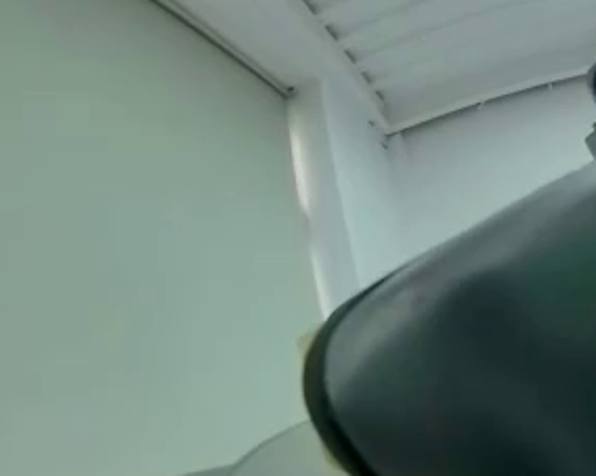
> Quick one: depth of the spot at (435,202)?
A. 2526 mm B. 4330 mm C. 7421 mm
A.
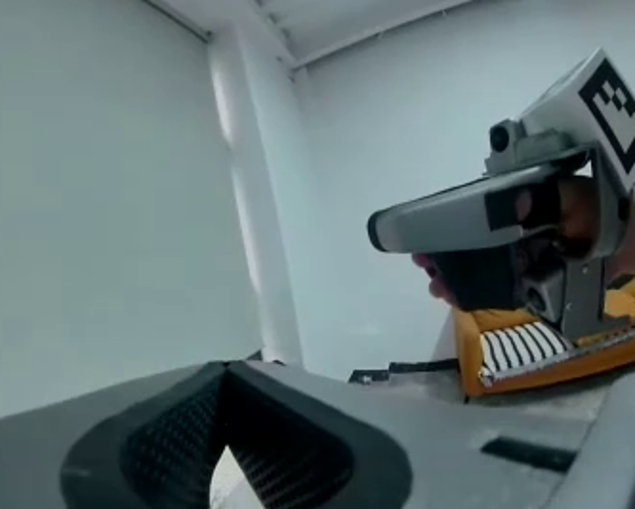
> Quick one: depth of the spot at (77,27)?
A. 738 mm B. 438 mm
A.
